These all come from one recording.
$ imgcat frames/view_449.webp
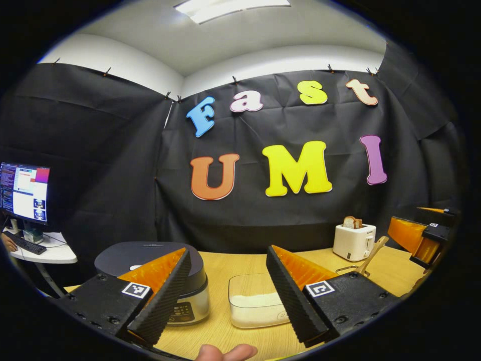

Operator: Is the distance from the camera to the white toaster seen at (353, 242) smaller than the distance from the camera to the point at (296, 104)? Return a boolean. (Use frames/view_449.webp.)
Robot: True
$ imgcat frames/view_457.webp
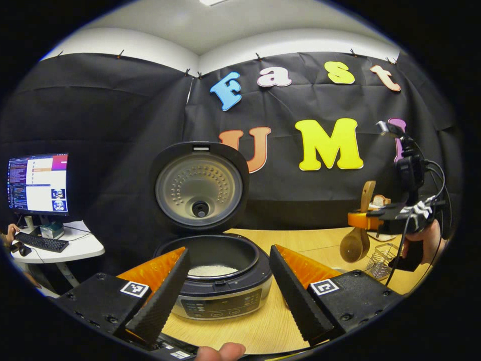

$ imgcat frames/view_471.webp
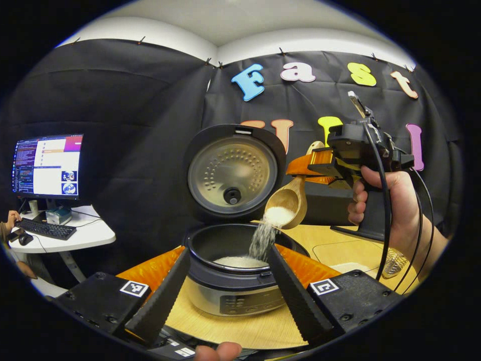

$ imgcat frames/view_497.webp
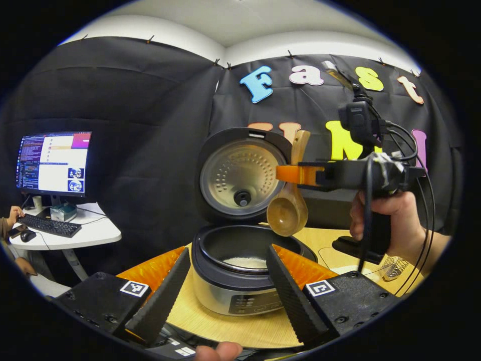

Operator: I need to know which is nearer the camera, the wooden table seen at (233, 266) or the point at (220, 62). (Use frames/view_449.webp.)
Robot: wooden table seen at (233, 266)
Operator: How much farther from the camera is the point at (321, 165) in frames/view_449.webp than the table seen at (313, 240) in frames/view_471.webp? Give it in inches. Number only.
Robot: 5.2
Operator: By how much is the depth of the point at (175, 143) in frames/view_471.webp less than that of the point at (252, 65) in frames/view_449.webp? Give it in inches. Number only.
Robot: 13.9
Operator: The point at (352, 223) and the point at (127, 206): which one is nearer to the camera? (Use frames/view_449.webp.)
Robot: point at (352, 223)
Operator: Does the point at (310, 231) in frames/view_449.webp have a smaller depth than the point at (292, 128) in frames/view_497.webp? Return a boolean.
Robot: True
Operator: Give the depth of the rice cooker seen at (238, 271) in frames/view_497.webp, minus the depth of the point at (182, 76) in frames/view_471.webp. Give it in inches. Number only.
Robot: -25.6
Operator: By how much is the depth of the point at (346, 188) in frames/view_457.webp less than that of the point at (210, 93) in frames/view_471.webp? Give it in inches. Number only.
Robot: 15.1
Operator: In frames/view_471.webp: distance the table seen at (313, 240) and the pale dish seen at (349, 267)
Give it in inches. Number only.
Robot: 8.8
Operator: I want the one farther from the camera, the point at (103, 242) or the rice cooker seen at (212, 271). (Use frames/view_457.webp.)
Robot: point at (103, 242)
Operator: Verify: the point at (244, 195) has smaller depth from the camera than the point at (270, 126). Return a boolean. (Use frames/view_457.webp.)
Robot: True
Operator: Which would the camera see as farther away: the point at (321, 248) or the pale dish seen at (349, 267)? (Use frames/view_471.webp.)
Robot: point at (321, 248)
